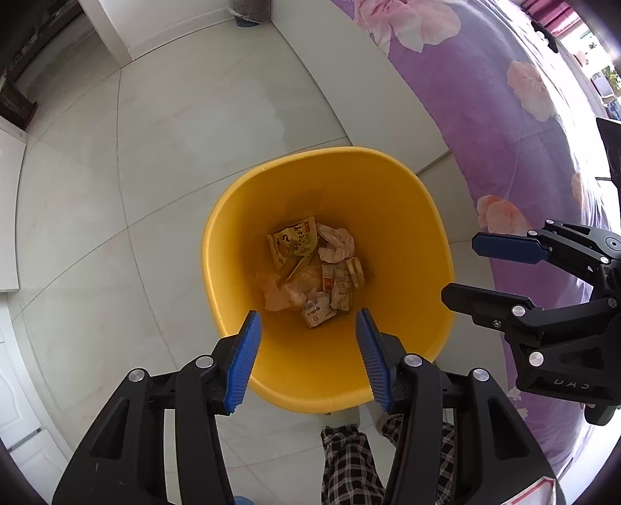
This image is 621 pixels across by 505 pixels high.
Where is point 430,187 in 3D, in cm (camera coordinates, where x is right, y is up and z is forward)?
(22.4, 12.7, 38.8)

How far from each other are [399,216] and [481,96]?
172 mm

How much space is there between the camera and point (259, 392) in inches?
6.68

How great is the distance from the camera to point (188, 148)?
54.1 centimetres

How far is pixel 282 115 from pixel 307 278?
0.48m

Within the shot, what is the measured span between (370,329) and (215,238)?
0.471 ft

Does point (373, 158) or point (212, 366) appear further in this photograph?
point (373, 158)

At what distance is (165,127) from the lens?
1.754ft

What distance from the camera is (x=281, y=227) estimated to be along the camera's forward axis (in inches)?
14.51

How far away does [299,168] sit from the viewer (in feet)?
0.65

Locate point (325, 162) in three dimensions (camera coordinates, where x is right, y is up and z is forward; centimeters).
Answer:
(1.4, 8.3, 20.2)

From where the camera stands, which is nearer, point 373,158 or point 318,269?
point 373,158

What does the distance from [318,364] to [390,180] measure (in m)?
0.21

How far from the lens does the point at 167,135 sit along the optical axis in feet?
1.75

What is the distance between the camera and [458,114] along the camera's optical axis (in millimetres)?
190

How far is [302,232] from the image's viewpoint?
0.37m

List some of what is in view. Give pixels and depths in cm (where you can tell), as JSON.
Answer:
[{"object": "purple flowered cover", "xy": [523, 136]}, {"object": "yellow trash bin", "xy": [403, 217], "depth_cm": 23.9}, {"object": "yellow snack wrapper", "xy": [293, 242], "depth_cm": 36.7}]

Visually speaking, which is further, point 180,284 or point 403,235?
point 180,284
